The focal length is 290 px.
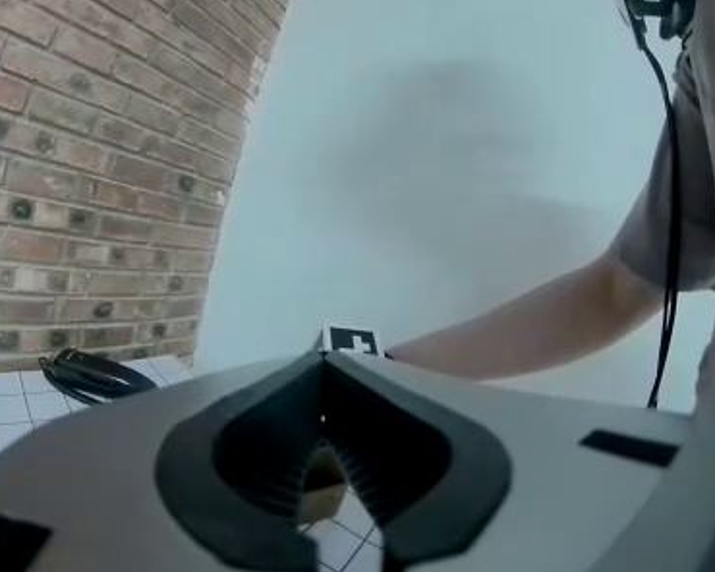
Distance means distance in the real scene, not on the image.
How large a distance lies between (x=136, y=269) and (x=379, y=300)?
49.7 cm

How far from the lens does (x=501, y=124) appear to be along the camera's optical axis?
0.42 metres

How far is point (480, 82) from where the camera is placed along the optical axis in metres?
0.42

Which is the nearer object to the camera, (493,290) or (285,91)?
(493,290)

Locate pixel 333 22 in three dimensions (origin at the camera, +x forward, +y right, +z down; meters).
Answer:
(0.523, -0.041, -0.633)

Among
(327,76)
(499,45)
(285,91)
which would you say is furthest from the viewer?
(285,91)

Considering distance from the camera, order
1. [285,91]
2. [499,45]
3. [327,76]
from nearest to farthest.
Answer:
[499,45] → [327,76] → [285,91]

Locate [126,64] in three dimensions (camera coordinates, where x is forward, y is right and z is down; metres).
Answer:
(0.323, -0.413, -0.378)

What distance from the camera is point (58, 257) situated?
14.30 inches

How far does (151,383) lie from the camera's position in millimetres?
464

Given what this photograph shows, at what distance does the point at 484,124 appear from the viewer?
0.43 metres

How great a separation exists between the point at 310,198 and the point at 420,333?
334mm

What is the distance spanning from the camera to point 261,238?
623mm

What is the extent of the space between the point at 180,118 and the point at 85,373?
0.53 metres

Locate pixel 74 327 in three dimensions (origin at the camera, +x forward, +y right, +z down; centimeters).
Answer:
(42.8, -53.6, 11.6)

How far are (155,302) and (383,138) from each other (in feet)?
2.00

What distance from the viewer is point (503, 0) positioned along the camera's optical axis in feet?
1.25

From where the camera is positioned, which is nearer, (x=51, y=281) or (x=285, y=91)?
(x=51, y=281)

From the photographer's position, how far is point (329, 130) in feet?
1.79

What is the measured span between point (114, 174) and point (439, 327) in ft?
2.09

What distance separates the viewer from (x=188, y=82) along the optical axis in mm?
445

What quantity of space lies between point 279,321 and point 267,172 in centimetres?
33.7
